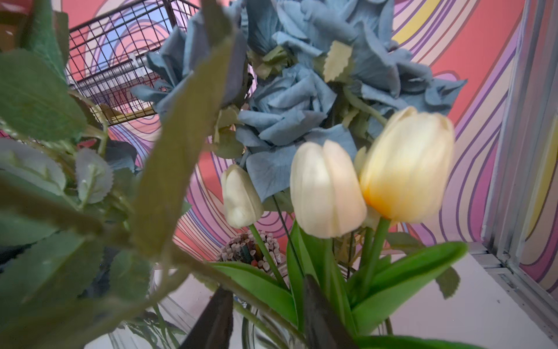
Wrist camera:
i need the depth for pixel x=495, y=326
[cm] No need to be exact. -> Maybe 27cm.
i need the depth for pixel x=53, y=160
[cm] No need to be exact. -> Maybe 10cm.
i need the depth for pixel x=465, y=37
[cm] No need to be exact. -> Maybe 29cm.
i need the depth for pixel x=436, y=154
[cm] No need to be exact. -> Maybe 7cm.
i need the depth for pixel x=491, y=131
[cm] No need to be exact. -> Maybe 33cm.
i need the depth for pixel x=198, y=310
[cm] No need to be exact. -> Maybe 42cm.
